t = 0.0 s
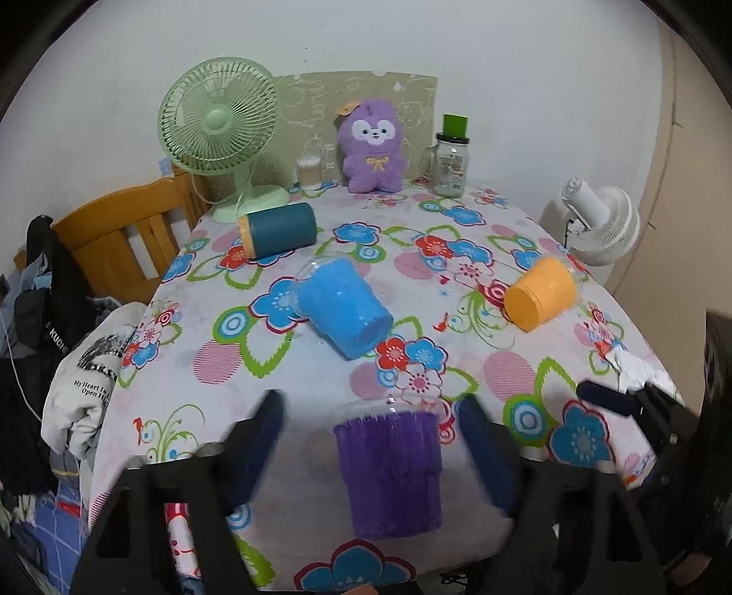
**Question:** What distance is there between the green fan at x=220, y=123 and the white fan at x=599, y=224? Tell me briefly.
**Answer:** Looks like 955 mm.

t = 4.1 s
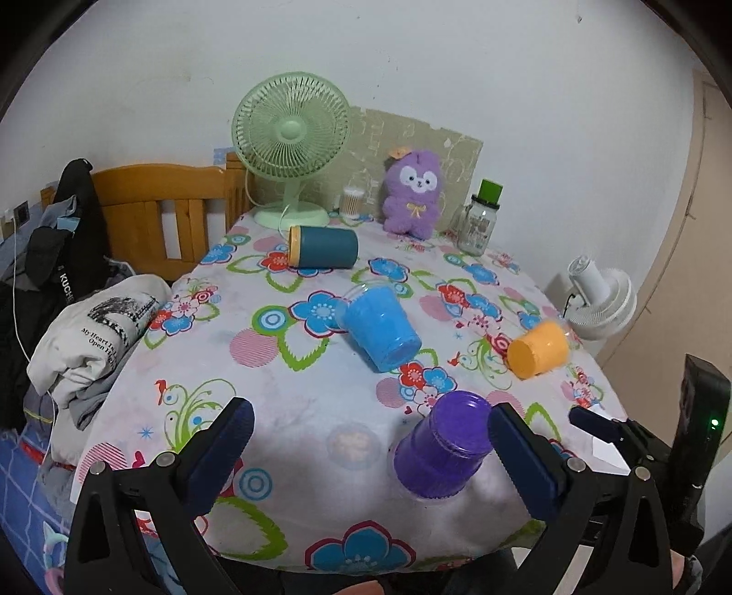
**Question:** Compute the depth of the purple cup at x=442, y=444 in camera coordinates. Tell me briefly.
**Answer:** 160 mm.

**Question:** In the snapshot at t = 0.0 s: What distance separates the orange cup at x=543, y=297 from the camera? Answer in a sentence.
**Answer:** The depth is 249 mm.

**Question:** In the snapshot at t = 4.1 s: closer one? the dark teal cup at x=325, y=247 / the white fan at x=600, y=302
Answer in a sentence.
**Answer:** The dark teal cup is closer to the camera.

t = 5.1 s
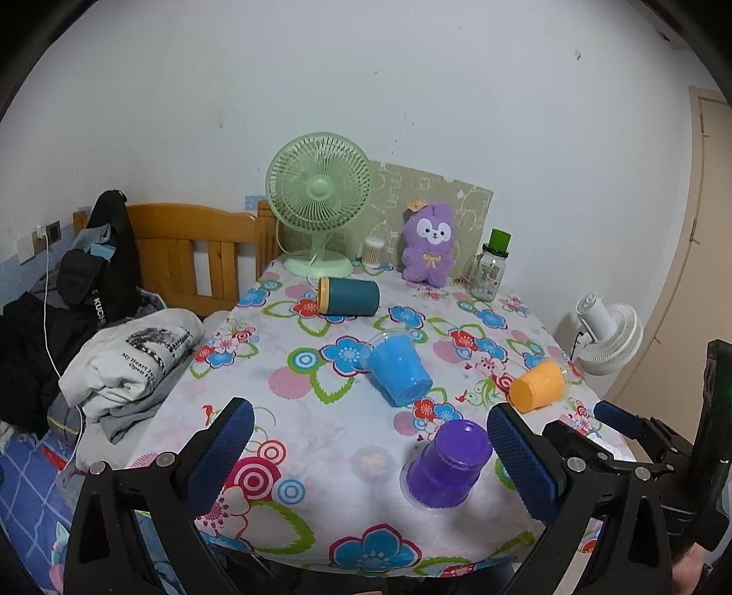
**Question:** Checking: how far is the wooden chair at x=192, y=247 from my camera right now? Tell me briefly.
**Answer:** Approximately 738 mm.

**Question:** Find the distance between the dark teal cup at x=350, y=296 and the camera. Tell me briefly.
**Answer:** 490 mm, roughly.

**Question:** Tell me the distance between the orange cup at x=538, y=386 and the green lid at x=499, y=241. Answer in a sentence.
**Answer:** The distance is about 415 mm.

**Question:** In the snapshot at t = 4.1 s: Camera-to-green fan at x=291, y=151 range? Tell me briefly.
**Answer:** Depth: 416 mm.

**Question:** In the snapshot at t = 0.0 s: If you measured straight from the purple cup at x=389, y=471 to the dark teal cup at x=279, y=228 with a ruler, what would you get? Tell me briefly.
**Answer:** About 338 mm, straight-line.

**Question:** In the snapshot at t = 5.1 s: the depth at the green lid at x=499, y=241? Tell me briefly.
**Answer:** Roughly 624 mm.

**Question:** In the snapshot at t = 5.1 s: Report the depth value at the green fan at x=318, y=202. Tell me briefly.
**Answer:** Maybe 508 mm.

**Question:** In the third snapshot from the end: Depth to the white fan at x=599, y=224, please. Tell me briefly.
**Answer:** 586 mm, roughly.

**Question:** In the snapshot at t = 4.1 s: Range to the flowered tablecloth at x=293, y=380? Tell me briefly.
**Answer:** Roughly 267 mm from the viewpoint.

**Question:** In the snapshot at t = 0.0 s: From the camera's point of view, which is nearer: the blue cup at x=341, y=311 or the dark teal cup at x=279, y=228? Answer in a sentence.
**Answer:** It's the blue cup.

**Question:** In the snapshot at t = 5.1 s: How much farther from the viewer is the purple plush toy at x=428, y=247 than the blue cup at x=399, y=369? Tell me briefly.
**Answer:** 346 mm behind.

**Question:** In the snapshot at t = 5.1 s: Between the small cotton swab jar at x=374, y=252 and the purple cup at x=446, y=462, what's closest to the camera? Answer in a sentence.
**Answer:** It looks like the purple cup is nearer.

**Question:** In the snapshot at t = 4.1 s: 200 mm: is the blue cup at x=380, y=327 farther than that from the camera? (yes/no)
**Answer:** yes

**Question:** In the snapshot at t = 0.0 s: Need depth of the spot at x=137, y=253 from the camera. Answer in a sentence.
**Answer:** The camera is 599 mm from the spot at x=137, y=253.

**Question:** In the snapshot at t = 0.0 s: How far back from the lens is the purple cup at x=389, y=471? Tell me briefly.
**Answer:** 122 mm from the camera.

